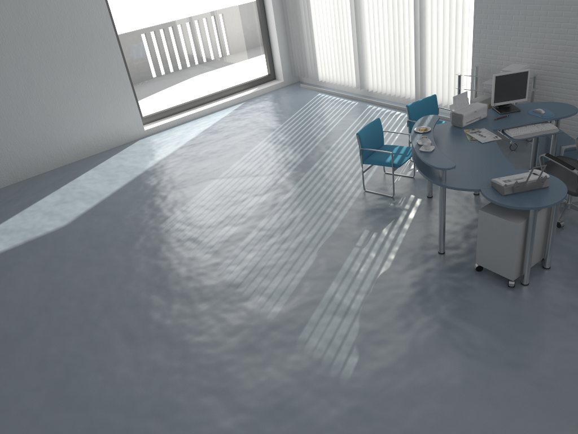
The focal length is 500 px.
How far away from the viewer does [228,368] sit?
12.3 feet

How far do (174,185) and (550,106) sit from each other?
15.0ft

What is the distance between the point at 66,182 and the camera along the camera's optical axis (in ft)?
24.1

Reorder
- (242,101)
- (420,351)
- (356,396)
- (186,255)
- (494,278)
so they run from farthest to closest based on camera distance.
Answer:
(242,101), (186,255), (494,278), (420,351), (356,396)

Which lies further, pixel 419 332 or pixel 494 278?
pixel 494 278

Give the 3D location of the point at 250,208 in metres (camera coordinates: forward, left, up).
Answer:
(5.84, 0.44, 0.10)

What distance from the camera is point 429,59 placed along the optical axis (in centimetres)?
726

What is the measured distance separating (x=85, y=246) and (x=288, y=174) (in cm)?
259

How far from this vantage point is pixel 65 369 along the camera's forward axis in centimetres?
399

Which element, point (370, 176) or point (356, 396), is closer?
point (356, 396)

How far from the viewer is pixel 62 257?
550 centimetres

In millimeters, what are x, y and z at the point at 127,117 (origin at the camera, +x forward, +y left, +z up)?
(8300, 2672, 1652)

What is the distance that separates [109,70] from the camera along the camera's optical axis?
25.9 feet

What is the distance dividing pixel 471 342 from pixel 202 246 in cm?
284

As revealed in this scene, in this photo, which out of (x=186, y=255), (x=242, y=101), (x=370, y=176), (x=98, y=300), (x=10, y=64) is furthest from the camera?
(x=242, y=101)

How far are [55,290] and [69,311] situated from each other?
464 mm

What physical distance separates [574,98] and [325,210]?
124 inches

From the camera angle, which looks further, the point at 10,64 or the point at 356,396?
the point at 10,64

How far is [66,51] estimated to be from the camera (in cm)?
743

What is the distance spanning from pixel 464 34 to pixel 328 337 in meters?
4.77

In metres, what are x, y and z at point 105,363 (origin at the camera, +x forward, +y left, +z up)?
(3.99, 1.46, -1.16)

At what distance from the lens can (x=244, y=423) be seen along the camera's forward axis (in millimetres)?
3315

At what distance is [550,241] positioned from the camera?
13.3ft
